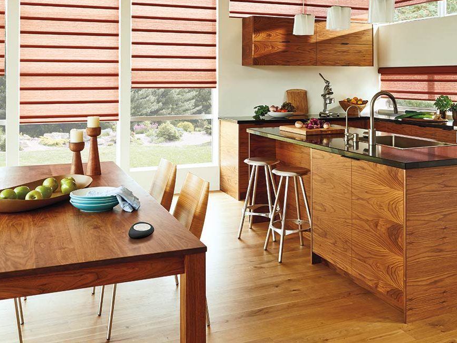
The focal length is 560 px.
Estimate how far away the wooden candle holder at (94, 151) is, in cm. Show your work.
Edge pixels: (93, 127), (94, 176)
Real size ≈ 31.6 cm
Size in the image = √((94 - 93)² + (176 - 127)²) = 49 px
Depth = focal length × real size / size in the image = 560 × 31.6 / 49 = 361.1 cm
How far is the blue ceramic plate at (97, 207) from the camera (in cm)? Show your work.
Edge pixels: (70, 203), (118, 203)
Real size ≈ 22.0 cm
Size in the image = 118 - 70 = 48 px
Depth = focal length × real size / size in the image = 560 × 22.0 / 48 = 256.7 cm
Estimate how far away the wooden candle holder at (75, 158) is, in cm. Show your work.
Edge pixels: (76, 142), (76, 174)
Real size ≈ 20.1 cm
Size in the image = 174 - 142 = 32 px
Depth = focal length × real size / size in the image = 560 × 20.1 / 32 = 351.8 cm
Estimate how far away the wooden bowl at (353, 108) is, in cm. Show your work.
Edge pixels: (338, 103), (366, 104)
Real size ≈ 35.3 cm
Size in the image = √((366 - 338)² + (104 - 103)²) = 28 px
Depth = focal length × real size / size in the image = 560 × 35.3 / 28 = 706.0 cm
